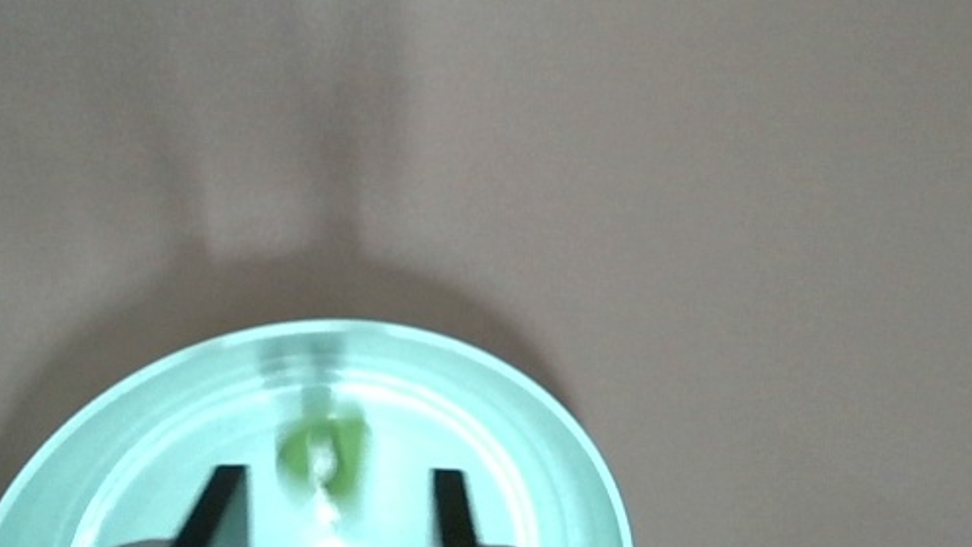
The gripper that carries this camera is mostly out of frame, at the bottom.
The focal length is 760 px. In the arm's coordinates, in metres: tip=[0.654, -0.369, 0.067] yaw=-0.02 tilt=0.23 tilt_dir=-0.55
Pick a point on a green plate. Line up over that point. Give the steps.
Green plate: at (343, 412)
Going straight down, the gripper lands at: (308, 407)
Offset right in the picture ≈ 0.011 m
Offset up in the picture ≈ -0.002 m
Picture right, in the arm's axes = (cos(yaw), sin(yaw)) = (cos(-0.02), sin(-0.02)) = (1.000, -0.020)
Picture up, in the arm's axes = (-sin(yaw), cos(yaw)) = (0.020, 1.000)
Move = offset right × picture right + offset up × picture up = 0.011 × (1.000, -0.020) + (-0.002) × (0.020, 1.000) = (0.011, -0.002) m
Goal = tip + move = (0.654, -0.369) + (0.011, -0.002) = (0.665, -0.371) m
Length of the move = √(0.011² + (-0.002)²) = 0.011 m
Already lined up (within 0.02 m)? 0.011 < 0.02, so yes
